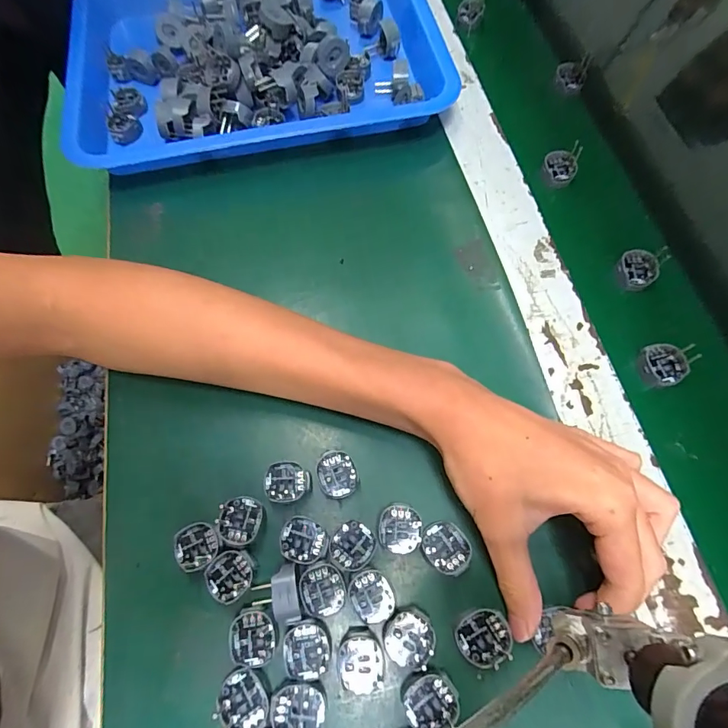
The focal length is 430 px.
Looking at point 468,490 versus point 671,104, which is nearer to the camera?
point 468,490

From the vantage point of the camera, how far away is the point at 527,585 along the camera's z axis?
221mm

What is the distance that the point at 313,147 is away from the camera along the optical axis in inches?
14.99

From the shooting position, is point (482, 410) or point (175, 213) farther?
point (175, 213)

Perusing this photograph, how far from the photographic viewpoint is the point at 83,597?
37.0 cm

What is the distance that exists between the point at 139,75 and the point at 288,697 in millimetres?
516

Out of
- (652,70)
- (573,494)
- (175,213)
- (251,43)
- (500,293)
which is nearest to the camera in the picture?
(573,494)

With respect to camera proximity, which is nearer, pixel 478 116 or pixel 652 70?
pixel 478 116

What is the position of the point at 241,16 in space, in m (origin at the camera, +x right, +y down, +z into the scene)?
(-0.124, -0.347, 0.432)

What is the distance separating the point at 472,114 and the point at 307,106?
14.6cm

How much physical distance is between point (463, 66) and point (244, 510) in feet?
1.430

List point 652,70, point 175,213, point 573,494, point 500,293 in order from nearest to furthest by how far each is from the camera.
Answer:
point 573,494, point 500,293, point 175,213, point 652,70

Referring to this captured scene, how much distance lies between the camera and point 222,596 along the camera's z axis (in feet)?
0.755

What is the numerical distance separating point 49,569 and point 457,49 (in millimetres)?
610

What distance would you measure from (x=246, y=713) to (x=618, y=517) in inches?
8.18

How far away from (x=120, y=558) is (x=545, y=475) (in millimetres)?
246

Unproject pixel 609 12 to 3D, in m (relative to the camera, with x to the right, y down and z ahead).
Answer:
(0.566, -0.814, 1.062)

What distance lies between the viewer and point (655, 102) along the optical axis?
3.539ft

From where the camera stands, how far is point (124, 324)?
0.235 metres

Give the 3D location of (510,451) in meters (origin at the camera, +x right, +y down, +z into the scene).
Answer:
(0.072, 0.045, 0.218)

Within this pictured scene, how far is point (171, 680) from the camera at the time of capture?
0.718ft

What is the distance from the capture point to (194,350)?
239 millimetres

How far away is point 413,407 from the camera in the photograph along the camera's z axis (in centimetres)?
22.9
